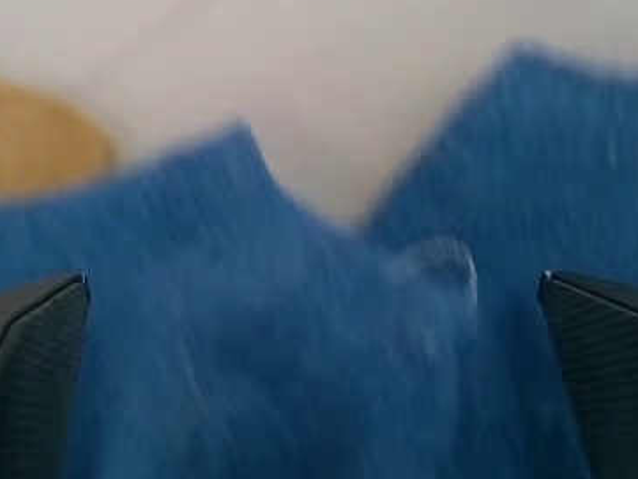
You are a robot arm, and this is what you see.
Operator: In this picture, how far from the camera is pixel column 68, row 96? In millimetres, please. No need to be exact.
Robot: 176
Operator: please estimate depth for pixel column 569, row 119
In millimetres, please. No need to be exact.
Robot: 125
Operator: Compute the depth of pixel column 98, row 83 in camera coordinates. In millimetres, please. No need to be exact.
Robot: 175
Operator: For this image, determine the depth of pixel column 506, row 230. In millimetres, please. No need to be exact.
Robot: 116
